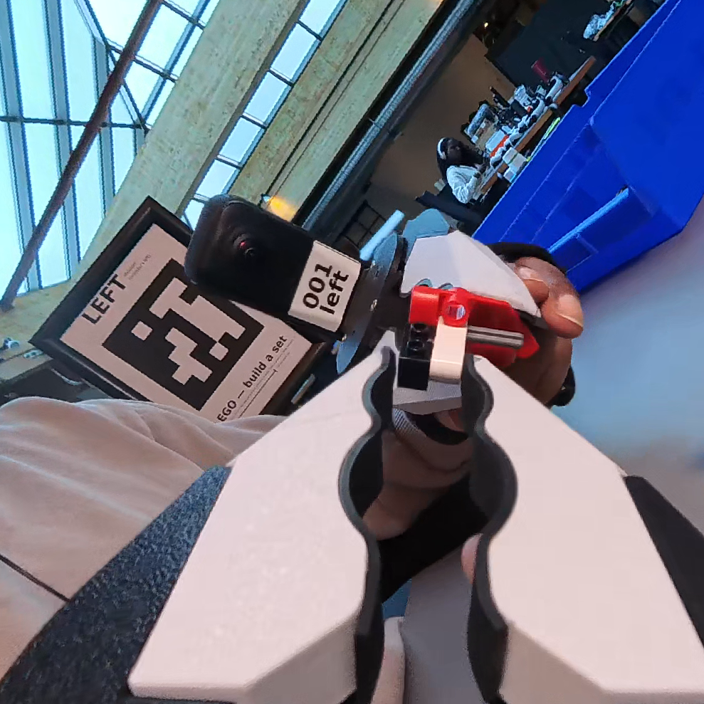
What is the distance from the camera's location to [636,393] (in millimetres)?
289

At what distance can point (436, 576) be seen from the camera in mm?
348

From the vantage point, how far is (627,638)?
6.1cm

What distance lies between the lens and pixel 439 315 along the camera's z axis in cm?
14.9

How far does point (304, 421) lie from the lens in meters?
0.107

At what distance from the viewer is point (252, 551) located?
0.261ft
